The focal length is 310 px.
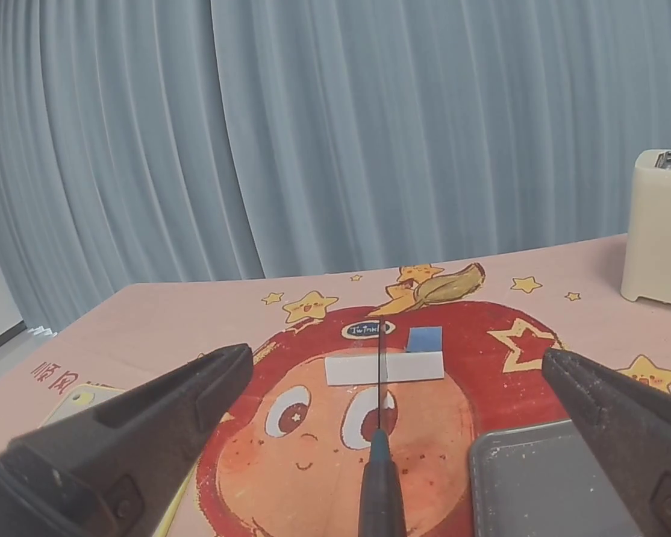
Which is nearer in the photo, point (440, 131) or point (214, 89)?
point (440, 131)

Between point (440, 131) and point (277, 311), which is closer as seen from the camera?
point (277, 311)

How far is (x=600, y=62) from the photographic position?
57.4 cm

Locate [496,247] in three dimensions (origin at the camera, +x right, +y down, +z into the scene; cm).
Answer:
(51.9, -5.4, 93.1)

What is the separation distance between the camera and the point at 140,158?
1.19 metres

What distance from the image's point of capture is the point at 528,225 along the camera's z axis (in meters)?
0.88

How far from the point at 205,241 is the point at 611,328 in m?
1.28

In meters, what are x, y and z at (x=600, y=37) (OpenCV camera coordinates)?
(0.765, -0.654, 0.535)

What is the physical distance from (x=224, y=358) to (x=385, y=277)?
1.383 feet

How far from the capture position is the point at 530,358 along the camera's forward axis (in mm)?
270

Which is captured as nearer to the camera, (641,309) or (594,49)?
(641,309)

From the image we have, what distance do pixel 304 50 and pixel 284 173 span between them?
41.2 cm

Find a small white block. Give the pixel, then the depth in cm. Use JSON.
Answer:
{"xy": [382, 369], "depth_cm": 30.3}

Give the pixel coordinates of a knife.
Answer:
[382,508]

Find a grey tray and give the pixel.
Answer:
(556,496)

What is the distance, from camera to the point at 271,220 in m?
1.09

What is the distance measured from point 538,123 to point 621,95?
1.011 feet

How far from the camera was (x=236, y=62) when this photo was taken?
0.88 meters

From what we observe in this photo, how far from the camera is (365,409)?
28.6 cm

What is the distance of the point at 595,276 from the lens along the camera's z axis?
1.082 ft
